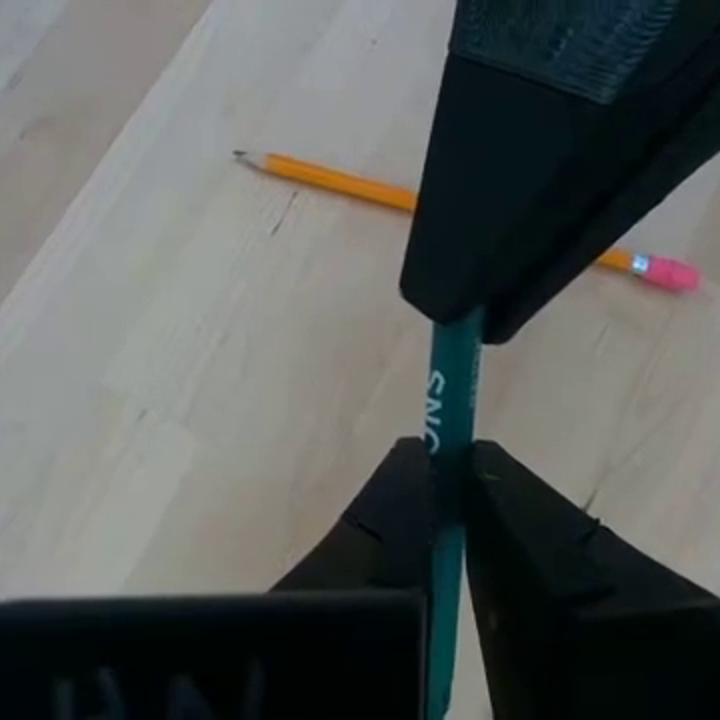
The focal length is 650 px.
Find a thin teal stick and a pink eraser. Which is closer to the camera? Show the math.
Thin teal stick: at (459, 339), depth ≈ 9.8 cm
Pink eraser: at (673, 273), depth ≈ 27.8 cm
Depths: 9.8 < 27.8
Answer: thin teal stick
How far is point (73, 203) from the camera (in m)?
0.257
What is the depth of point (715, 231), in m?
0.292
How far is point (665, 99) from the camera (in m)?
0.078
